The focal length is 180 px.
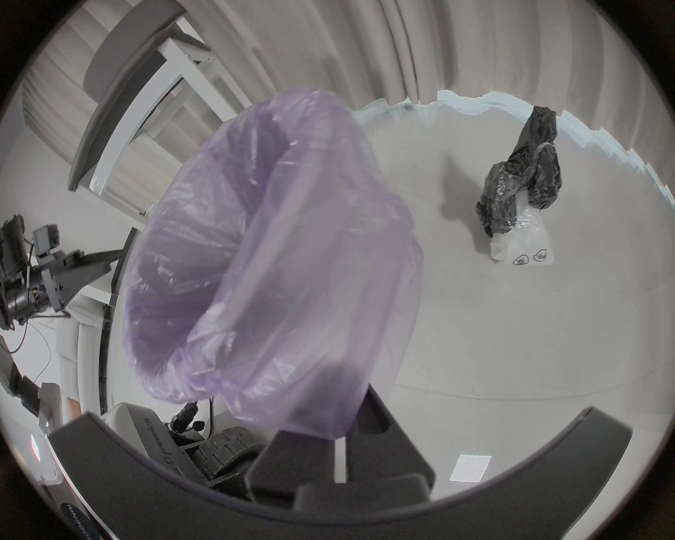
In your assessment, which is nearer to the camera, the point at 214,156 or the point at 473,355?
the point at 214,156

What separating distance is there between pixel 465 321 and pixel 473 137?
1.364 ft

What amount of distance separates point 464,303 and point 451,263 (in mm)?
63

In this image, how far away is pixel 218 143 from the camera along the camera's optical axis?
0.415ft

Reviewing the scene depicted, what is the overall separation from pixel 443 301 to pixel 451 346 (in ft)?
0.21

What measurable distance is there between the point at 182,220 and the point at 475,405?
404 millimetres

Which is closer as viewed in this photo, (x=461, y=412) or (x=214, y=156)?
(x=214, y=156)

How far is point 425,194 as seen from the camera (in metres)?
0.30

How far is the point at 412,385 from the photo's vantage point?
208 millimetres

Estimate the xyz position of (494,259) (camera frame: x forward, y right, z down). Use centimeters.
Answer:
(22.0, 23.7, -1.5)

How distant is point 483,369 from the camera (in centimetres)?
17.9

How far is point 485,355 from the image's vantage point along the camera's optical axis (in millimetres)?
185

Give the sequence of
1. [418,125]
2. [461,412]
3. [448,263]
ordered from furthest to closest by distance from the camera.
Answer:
[418,125]
[448,263]
[461,412]

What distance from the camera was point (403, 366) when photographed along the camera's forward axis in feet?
0.73

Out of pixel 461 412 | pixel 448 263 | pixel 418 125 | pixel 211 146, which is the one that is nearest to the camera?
pixel 211 146

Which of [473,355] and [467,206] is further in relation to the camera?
[467,206]

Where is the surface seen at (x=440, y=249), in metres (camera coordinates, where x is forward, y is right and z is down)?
(0.262, 0.162, -0.033)

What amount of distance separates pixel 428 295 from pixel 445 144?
35.2cm

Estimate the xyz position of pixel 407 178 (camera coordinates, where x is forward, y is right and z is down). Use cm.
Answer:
(32.9, 14.3, -18.4)

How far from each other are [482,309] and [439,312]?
6.2cm

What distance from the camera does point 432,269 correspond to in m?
0.26

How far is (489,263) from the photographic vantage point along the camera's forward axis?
0.729 feet

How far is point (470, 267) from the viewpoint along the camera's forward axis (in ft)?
0.77
